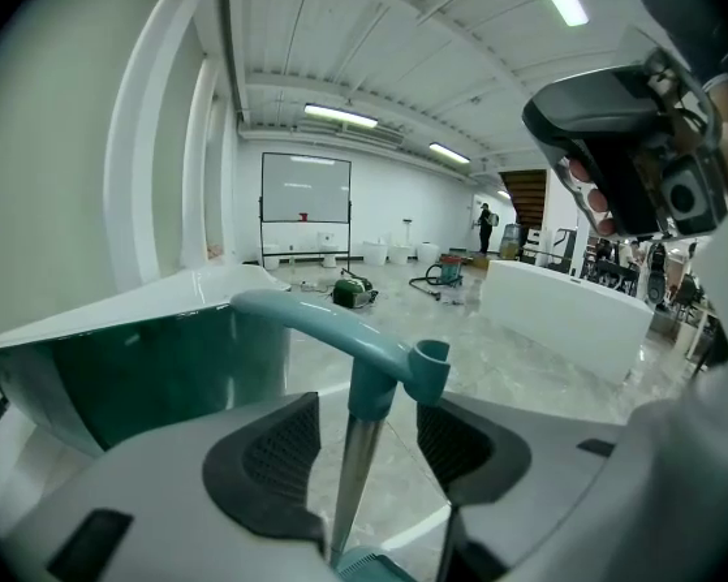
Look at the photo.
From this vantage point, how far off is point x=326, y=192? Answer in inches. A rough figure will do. around 103 in
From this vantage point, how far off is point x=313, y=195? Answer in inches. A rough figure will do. around 101 in
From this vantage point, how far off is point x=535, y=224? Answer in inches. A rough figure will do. around 189 in
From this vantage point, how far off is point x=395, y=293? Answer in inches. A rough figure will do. around 101 in
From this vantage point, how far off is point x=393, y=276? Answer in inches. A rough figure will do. around 136 in
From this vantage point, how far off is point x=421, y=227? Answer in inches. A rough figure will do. around 209 in
